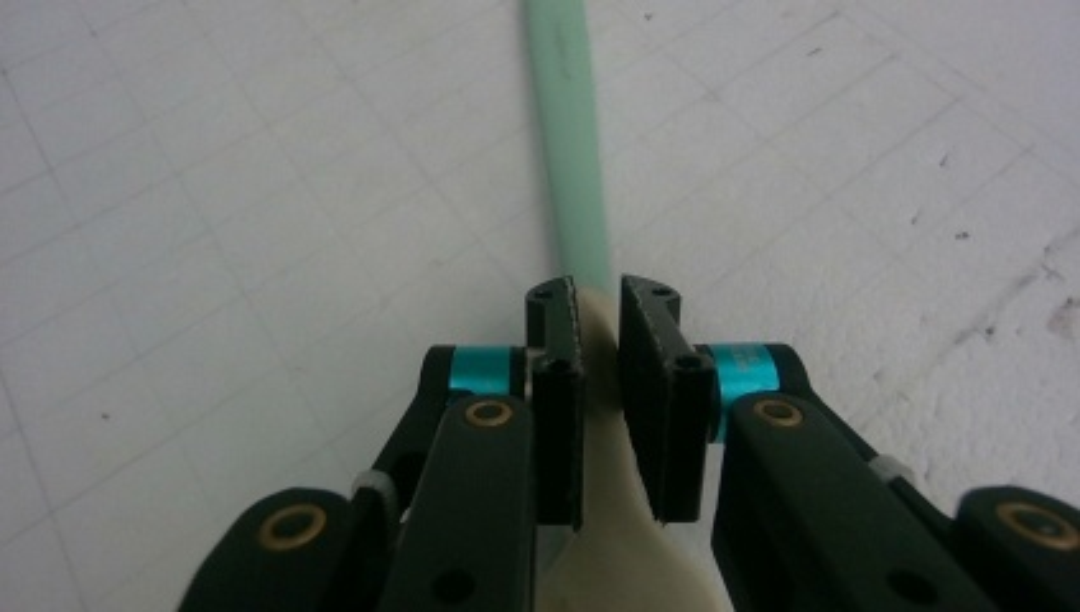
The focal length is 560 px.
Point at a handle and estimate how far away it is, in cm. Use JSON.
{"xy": [569, 141], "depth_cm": 13.3}
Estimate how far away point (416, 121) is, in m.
0.136
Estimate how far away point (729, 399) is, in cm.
7.5
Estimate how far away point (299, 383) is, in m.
0.111
